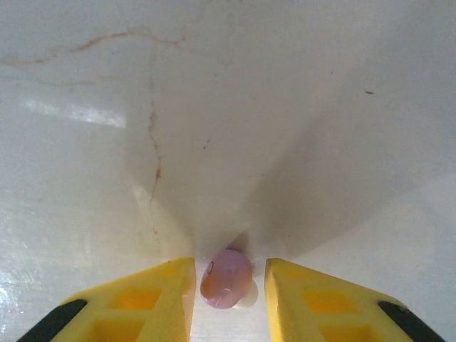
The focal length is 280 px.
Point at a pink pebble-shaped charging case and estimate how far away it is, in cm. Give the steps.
Location: (226, 277)
Opposite edges: (213, 307), (240, 253)
Apparent size = √((240 − 213)² + (307 − 253)²) = 60 px
True size ≈ 2.0 cm
Depth = focal length × true size ÷ apparent size = 280 × 2.0 ÷ 60 = 9.3 cm
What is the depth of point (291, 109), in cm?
6.5
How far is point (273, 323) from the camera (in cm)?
8.0
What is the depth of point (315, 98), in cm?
6.4
